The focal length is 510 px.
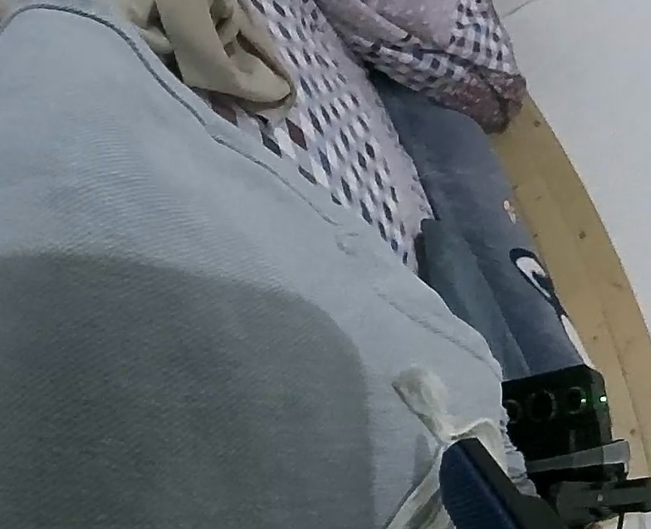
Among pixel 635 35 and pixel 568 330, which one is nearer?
pixel 568 330

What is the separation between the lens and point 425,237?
2.282ft

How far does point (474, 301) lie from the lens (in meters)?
0.729

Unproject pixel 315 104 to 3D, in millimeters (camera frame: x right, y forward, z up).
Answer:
(-6, 507, 164)

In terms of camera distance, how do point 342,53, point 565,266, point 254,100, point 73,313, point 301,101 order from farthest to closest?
1. point 565,266
2. point 342,53
3. point 301,101
4. point 254,100
5. point 73,313

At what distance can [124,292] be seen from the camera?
9.0cm

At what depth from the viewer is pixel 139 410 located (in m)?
0.082

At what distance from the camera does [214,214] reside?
4.83 inches

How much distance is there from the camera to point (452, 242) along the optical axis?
729 millimetres

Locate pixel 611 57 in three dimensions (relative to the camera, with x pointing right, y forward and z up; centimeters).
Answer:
(91.7, 132.8, 64.8)

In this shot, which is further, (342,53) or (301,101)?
(342,53)

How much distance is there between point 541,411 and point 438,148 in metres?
0.891

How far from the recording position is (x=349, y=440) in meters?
0.120

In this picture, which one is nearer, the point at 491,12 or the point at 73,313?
the point at 73,313

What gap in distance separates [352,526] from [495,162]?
4.044 ft

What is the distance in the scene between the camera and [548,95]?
1394mm

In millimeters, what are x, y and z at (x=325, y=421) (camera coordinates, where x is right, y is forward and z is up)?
(0, 117, -37)

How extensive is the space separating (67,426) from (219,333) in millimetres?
39

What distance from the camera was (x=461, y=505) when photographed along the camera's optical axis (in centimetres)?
10.2

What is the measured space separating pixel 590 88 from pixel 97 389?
162.2 cm

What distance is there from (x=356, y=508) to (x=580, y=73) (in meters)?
1.620

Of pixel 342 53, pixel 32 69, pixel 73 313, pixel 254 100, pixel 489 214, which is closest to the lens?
pixel 73 313

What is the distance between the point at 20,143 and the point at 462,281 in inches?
26.09
